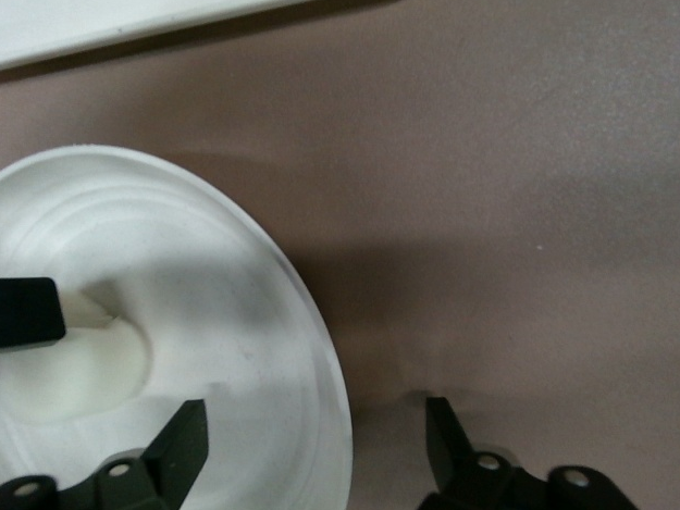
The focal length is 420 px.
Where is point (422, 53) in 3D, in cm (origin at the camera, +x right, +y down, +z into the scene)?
(2.7, -6.7, 13.9)

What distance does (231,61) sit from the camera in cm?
15.8

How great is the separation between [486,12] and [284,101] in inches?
2.89

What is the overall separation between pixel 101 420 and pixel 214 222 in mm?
113

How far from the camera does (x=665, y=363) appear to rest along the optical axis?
0.431 feet

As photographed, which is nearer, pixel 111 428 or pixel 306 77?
pixel 306 77

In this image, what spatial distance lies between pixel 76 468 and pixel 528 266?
218mm

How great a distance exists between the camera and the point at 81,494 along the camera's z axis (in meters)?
0.104

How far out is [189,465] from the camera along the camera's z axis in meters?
0.134

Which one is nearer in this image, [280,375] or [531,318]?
[531,318]

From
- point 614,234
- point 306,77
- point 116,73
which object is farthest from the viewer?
point 116,73

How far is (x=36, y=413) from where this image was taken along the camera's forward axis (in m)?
0.151

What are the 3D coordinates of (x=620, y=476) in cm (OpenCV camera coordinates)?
(9.5, 7.5, 14.0)

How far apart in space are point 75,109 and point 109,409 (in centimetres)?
12.8

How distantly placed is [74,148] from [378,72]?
11.1cm

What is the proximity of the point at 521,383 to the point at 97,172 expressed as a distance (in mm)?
173

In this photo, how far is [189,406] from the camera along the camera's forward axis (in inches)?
5.70

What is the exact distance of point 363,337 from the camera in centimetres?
15.8

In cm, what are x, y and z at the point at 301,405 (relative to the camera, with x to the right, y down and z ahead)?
(-1.5, 5.8, 16.2)

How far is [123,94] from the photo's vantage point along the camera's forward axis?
0.566 feet

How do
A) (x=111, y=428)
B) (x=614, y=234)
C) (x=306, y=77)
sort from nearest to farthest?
(x=614, y=234) → (x=306, y=77) → (x=111, y=428)

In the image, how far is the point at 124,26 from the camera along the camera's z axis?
162 mm

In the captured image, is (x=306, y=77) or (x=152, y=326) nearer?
(x=306, y=77)
